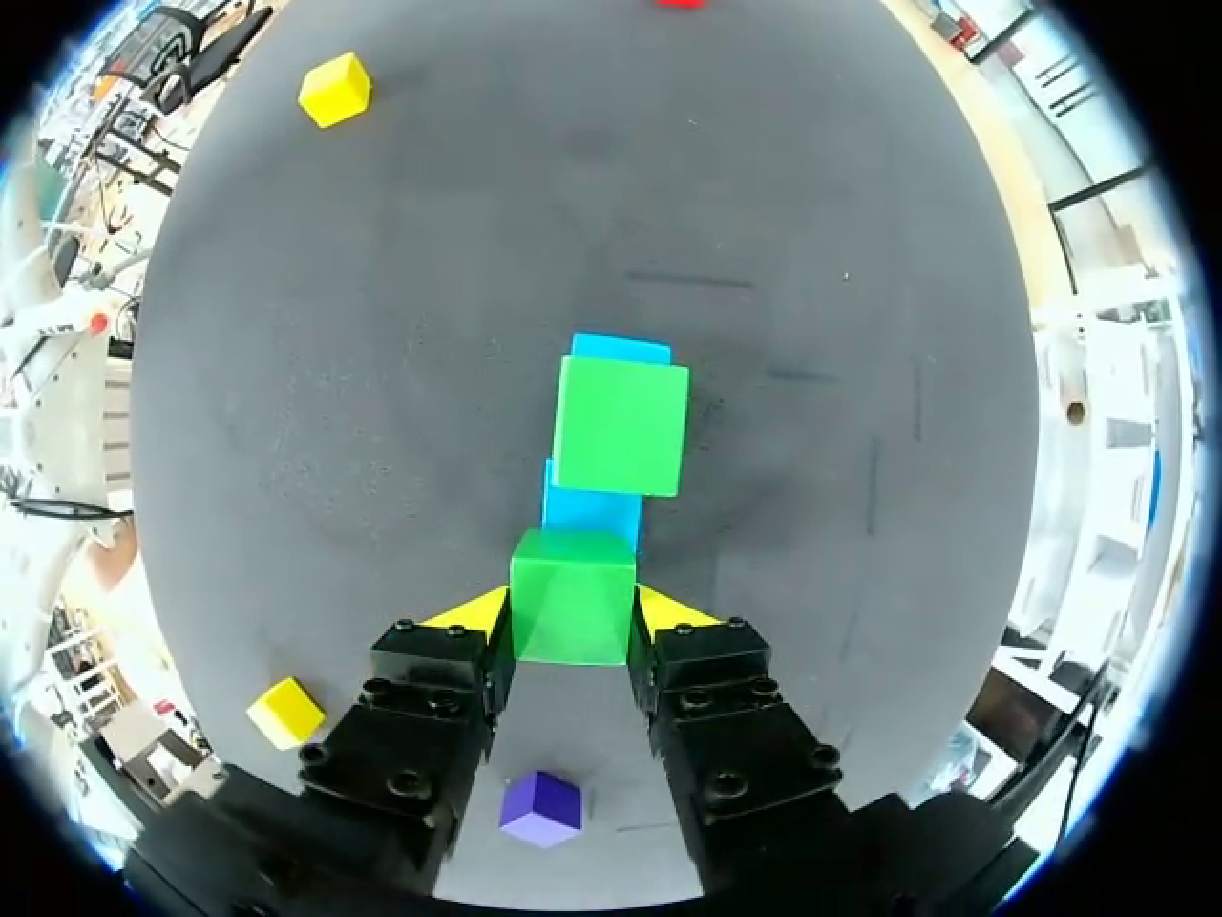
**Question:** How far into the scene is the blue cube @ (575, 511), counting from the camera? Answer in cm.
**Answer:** 12.0

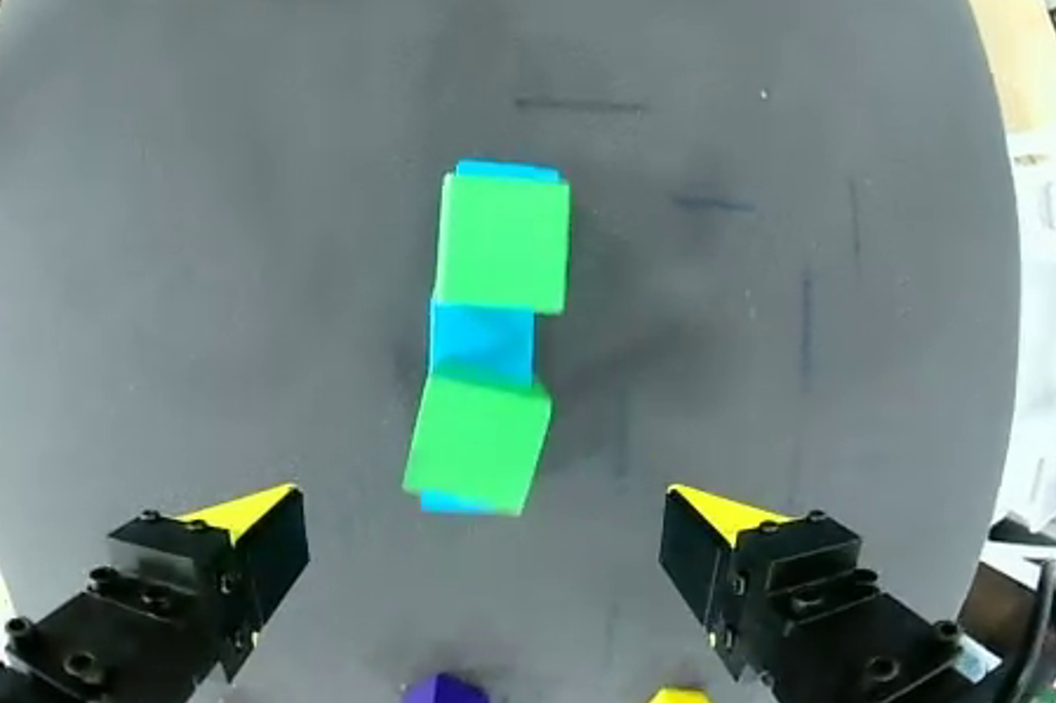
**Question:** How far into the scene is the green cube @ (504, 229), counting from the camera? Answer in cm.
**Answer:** 11.1

